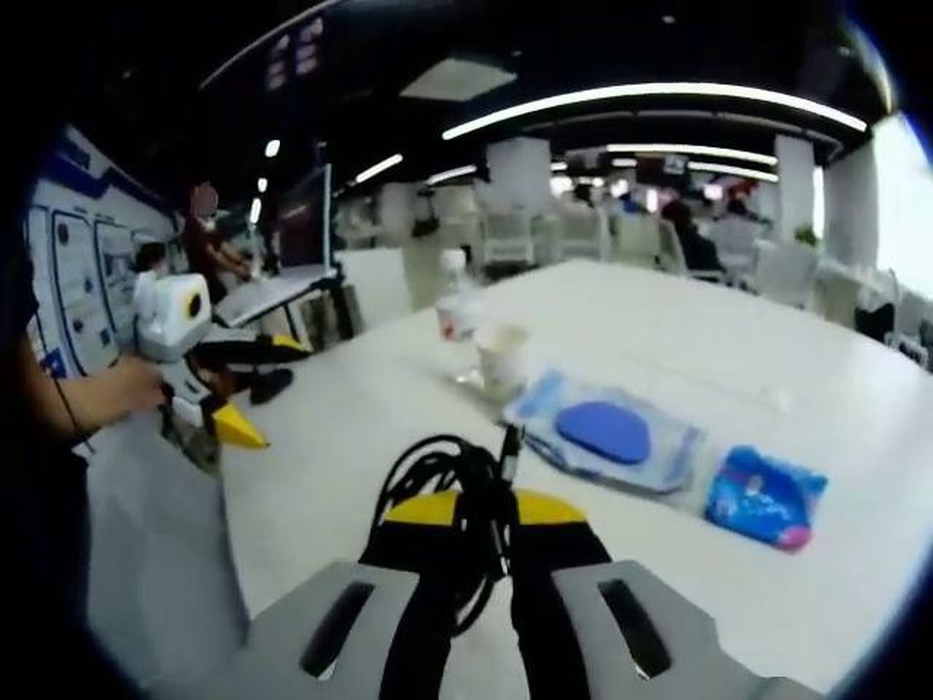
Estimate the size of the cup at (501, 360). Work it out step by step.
Real span ≈ 9.7 cm
Endpoints: (501, 324), (501, 401)
Span in the image = 401 - 324 = 77 px
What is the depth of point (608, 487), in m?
0.244
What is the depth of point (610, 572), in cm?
5.3
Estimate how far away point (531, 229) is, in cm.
289.8
